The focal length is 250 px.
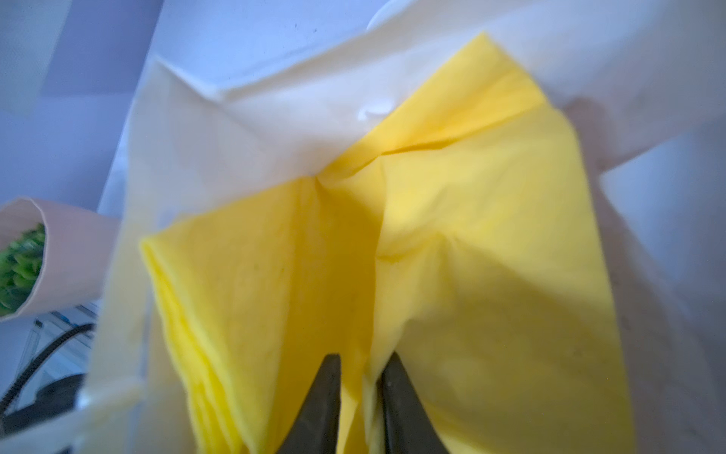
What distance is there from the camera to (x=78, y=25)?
39.2cm

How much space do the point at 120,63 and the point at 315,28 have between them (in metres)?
0.359

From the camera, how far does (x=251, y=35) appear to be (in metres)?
0.398

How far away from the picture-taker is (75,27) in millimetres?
391

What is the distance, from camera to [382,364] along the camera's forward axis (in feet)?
0.296

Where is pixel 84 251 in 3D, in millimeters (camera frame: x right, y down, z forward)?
(-336, 34, 311)

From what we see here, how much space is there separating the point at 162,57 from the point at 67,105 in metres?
0.159

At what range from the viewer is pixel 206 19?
0.428 m

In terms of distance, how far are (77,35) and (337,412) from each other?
0.623 m

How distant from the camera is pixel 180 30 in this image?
1.453 feet

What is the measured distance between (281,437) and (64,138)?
577mm

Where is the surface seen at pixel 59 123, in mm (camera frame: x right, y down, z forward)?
(-472, -145, 400)

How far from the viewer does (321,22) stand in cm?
36.7

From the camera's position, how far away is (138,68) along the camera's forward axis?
461mm

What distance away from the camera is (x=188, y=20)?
1.444 ft

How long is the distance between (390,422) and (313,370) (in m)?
0.070

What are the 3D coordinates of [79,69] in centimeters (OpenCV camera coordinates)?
(-44.5, -22.6, 40.4)

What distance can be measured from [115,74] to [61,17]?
155 millimetres
